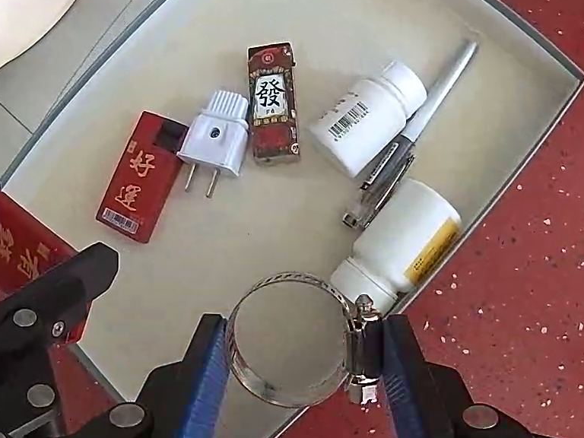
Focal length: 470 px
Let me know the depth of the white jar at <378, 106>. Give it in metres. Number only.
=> 0.219
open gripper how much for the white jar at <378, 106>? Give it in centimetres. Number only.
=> 3.2
